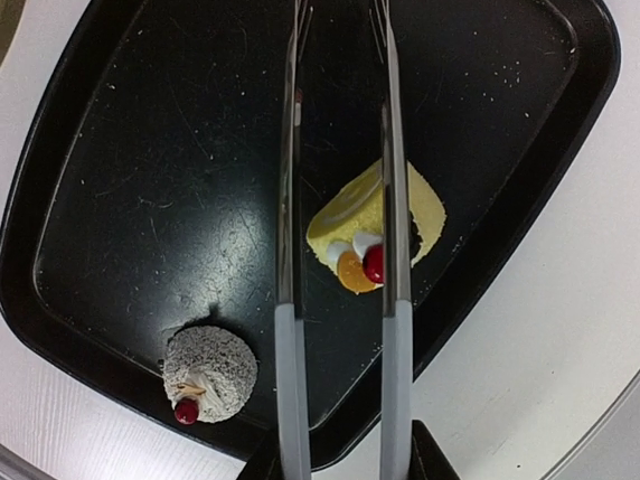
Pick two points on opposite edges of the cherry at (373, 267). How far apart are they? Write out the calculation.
Real size ~ 1.3 cm
Opposite edges: (373, 246), (373, 281)
Size in pixels = 281 - 246 = 35 px
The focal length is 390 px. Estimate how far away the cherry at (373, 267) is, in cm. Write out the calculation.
Depth = focal length * real size / size in pixels = 390 * 1.3 / 35 = 14.5 cm
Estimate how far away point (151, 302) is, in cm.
19.4
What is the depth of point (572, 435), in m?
0.28
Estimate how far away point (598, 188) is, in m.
0.21
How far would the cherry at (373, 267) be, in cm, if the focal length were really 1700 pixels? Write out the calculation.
Depth = focal length * real size / size in pixels = 1700 * 1.3 / 35 = 63.1 cm
